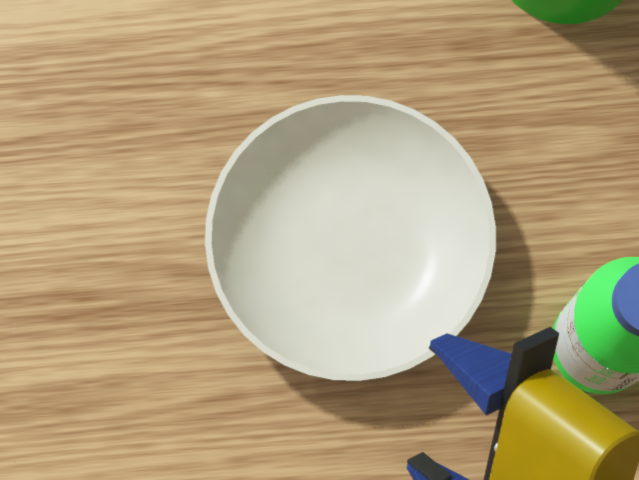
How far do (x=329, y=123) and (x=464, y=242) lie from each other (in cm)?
8.7

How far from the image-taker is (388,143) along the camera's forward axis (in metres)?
0.844

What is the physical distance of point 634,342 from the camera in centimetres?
72.1

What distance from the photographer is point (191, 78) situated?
2.836 feet

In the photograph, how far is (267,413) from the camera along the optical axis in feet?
2.727

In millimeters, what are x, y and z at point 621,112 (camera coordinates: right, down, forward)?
(150, -63, 860)

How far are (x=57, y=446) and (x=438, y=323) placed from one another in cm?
19.2

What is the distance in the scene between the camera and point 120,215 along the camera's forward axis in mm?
851

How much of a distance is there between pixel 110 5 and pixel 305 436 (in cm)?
23.8

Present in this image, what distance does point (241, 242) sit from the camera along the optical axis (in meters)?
0.835

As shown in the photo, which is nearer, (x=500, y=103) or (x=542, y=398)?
(x=542, y=398)

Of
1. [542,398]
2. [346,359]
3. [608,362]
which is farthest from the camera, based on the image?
[346,359]

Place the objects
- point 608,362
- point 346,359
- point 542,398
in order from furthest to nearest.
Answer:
1. point 346,359
2. point 608,362
3. point 542,398

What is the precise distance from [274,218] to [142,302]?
7.6cm

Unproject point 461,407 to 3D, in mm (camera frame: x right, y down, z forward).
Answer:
(68, 80, 831)

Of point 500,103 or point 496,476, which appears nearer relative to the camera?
point 496,476

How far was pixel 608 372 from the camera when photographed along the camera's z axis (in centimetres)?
76.1

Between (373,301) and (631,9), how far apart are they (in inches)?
7.82

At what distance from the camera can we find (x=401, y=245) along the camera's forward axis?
0.843 meters

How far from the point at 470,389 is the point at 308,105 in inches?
7.59

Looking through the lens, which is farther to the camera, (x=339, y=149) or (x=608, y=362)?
(x=339, y=149)

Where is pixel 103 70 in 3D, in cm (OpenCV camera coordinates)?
(-10.8, -8.5, 86.5)

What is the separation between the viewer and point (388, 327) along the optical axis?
2.729 ft
